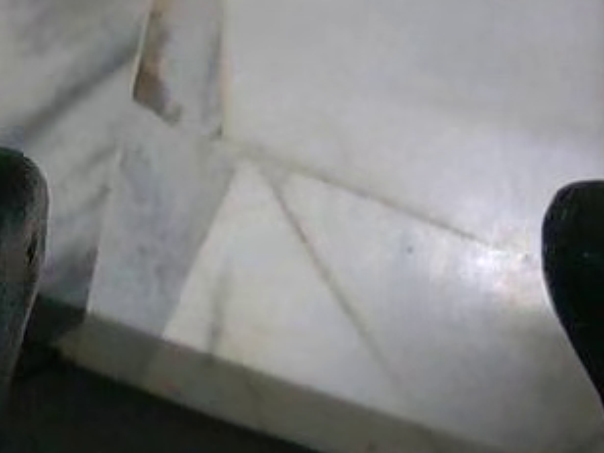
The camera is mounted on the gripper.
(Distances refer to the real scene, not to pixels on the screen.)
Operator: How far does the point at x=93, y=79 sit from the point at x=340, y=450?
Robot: That's roughly 396 mm.
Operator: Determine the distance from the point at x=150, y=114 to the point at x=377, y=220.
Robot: 223 mm or so.
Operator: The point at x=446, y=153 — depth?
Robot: That's 635 mm.
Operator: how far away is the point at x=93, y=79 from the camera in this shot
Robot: 718 mm or so.
